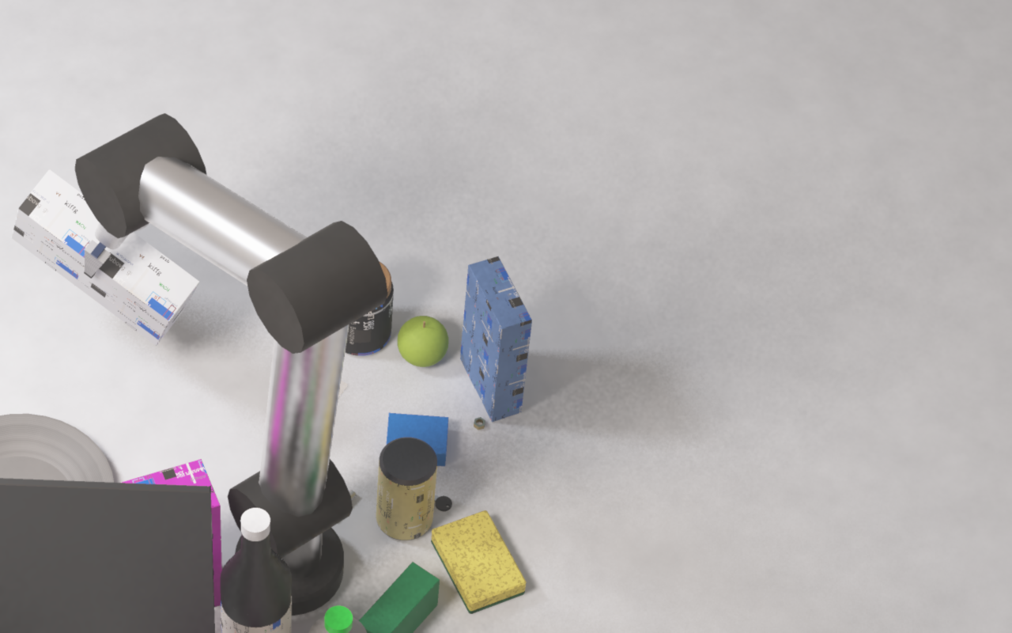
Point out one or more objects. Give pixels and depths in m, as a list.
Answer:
- bottle (255, 582): 3.059 m

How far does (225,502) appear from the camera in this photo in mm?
3377

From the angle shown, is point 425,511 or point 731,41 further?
point 731,41

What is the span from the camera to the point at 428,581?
3263mm

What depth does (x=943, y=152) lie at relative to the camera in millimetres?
3773

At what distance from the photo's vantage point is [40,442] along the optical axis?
11.145ft

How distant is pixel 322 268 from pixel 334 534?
0.589 metres

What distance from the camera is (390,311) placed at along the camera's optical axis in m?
3.480

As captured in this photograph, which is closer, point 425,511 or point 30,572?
point 30,572

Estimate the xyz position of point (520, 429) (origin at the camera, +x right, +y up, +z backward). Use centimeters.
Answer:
(1.7, -13.4, -346.6)

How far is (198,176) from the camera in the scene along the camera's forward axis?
9.682 feet

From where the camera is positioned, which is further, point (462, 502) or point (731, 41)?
point (731, 41)

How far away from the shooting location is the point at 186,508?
282.0 cm

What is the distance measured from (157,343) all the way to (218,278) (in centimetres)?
20.5

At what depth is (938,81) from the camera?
3847mm

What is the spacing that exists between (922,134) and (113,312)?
1.100 metres

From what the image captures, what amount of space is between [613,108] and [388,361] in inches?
19.91

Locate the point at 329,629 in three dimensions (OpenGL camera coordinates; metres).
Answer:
(-0.189, -0.335, -3.117)
